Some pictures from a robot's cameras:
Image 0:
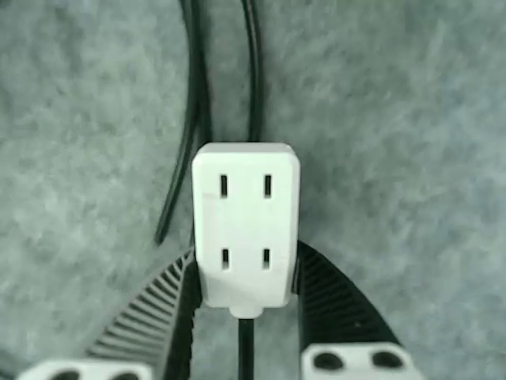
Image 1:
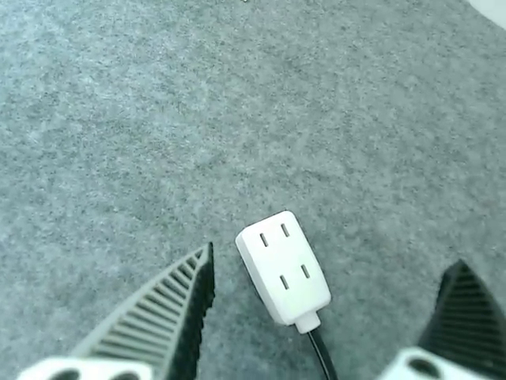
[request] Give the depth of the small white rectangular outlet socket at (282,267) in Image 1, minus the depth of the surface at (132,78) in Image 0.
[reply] 3.0cm
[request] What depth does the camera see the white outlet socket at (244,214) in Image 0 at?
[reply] around 9.8cm
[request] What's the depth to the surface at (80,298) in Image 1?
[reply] around 13.8cm
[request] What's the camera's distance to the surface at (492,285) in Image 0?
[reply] around 13.8cm
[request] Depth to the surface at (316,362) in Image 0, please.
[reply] around 7.5cm
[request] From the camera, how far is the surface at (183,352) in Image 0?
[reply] around 8.7cm
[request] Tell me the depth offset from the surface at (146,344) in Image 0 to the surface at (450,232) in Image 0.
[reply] around 5.0cm
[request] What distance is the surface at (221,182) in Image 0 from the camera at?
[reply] around 9.6cm
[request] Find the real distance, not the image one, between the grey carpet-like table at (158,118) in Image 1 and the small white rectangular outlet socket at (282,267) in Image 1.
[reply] around 8.6cm
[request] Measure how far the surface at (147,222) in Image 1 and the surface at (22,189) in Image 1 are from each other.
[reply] around 5.0cm
